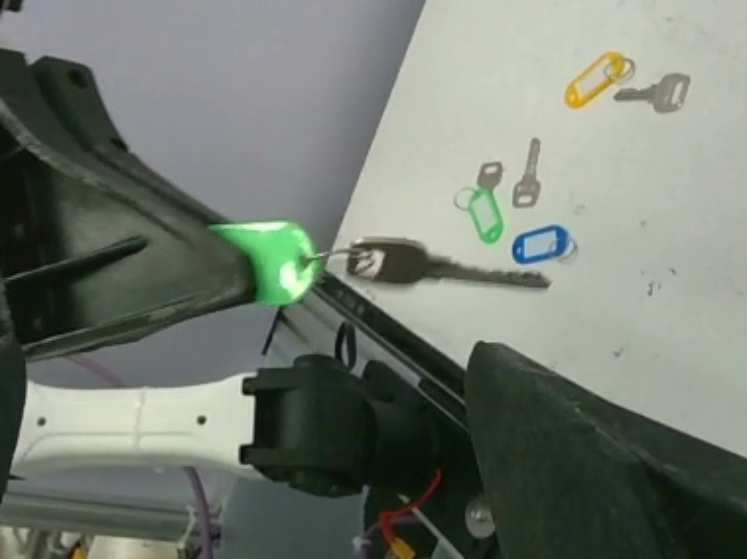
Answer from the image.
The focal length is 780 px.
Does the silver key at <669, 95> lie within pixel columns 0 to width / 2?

No.

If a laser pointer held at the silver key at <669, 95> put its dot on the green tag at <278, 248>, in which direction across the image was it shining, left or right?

Left.

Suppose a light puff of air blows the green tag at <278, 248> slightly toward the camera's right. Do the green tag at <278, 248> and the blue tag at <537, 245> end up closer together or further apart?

Closer together.

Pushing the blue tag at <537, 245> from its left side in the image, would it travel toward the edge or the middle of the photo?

The edge.

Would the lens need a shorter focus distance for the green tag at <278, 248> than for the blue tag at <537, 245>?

Yes.

